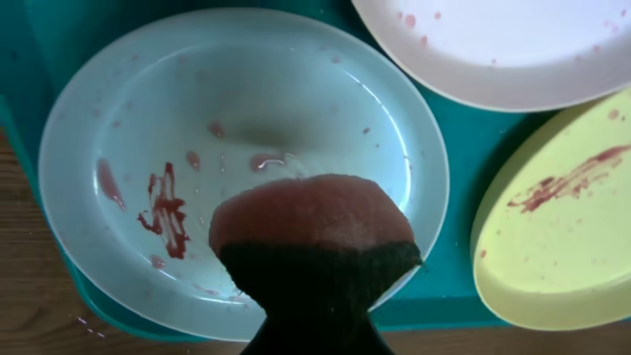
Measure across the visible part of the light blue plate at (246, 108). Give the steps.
Physical size: about 17.1 cm
Edges: (61, 246), (410, 84)
Apparent size = sqrt((410 - 61)^2 + (246 - 84)^2) = 385 px
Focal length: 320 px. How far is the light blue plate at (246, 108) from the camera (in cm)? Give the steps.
Distance from the camera = focal length * physical size / apparent size = 320 * 17.1 / 385 = 14.2 cm
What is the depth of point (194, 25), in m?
0.114
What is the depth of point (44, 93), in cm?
13.1
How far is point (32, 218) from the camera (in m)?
0.167
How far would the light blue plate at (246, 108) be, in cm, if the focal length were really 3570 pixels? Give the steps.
Distance from the camera = focal length * physical size / apparent size = 3570 * 17.1 / 385 = 158.6 cm
